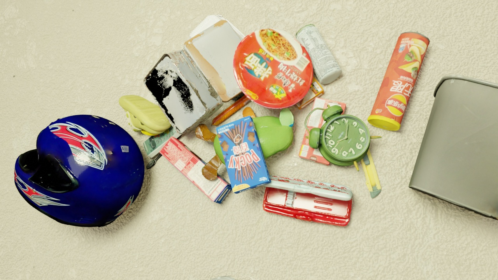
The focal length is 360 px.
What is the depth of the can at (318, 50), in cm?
87.9
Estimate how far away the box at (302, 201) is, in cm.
79.3
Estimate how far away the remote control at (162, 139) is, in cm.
96.6
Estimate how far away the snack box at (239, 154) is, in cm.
79.4
